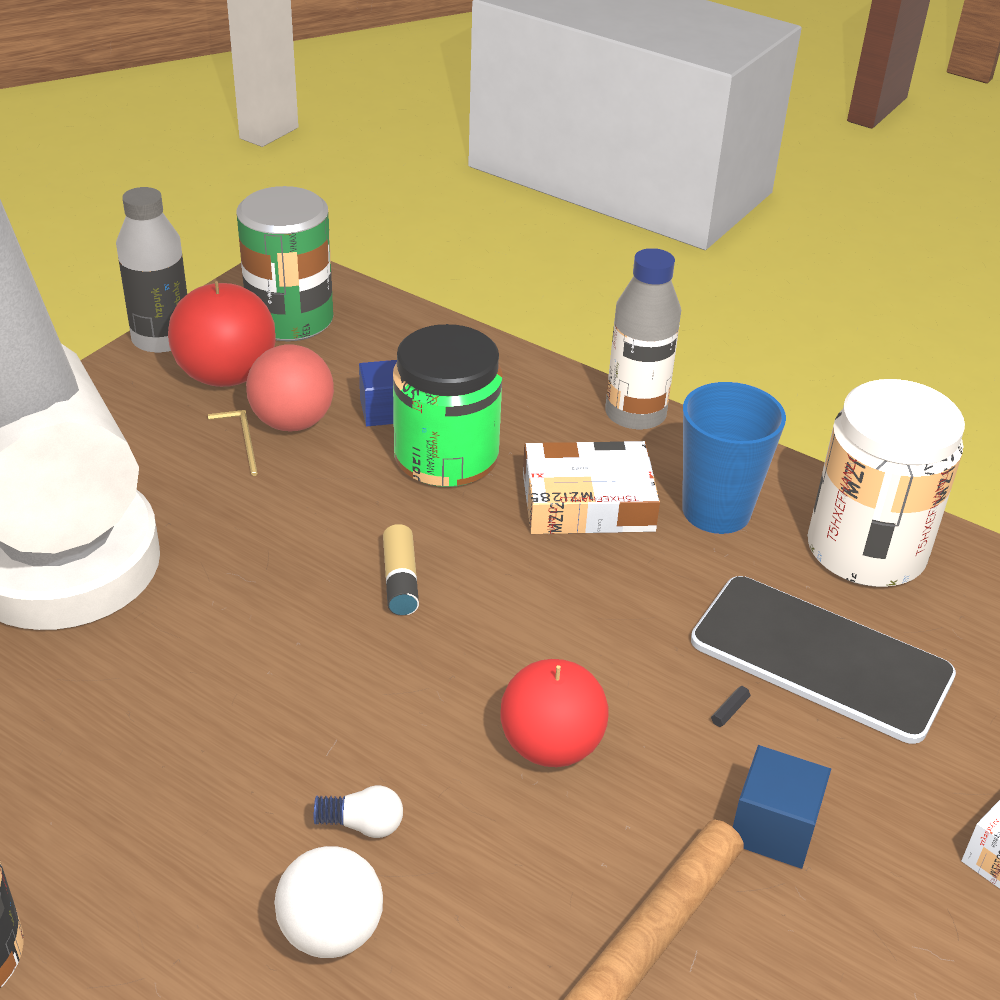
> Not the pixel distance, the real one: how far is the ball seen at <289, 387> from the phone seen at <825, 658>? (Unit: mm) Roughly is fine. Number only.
435
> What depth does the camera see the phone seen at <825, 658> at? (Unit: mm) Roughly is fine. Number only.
922
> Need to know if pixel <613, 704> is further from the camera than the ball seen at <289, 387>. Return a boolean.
False
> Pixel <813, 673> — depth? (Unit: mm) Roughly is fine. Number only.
911
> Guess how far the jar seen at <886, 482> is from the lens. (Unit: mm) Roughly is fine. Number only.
922
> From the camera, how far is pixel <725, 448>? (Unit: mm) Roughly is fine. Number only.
962
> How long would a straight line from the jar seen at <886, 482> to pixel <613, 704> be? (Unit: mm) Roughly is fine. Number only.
231
